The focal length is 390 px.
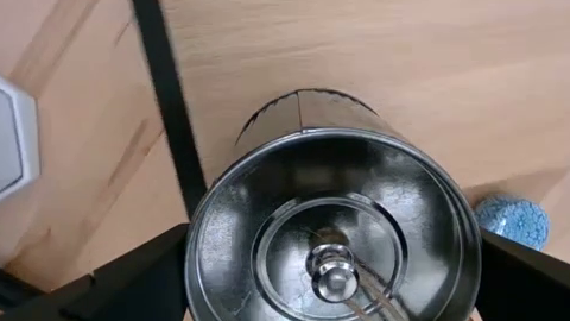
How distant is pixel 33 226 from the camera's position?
33.4 centimetres

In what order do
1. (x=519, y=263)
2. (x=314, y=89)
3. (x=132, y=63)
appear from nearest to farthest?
(x=519, y=263) → (x=314, y=89) → (x=132, y=63)

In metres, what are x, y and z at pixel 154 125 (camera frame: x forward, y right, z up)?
(0.326, -0.108, 0.029)

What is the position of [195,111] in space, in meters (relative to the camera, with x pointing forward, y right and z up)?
(0.181, -0.041, 0.023)

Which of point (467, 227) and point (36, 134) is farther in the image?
point (36, 134)

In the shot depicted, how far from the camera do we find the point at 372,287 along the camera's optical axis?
96 mm

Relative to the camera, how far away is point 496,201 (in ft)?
1.129

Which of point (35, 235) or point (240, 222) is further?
point (35, 235)

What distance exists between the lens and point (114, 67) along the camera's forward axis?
31.3 centimetres

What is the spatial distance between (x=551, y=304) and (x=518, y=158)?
15.3cm

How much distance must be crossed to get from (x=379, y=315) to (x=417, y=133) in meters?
0.116

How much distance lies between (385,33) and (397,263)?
12.2 centimetres

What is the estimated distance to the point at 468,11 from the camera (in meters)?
0.183

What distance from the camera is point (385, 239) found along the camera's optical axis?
0.313 ft

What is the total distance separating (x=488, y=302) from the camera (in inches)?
3.56

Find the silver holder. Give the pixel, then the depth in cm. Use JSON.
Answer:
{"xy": [333, 268], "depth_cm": 8.7}

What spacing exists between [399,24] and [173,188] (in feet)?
0.766

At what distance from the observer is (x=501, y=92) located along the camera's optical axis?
7.60 inches
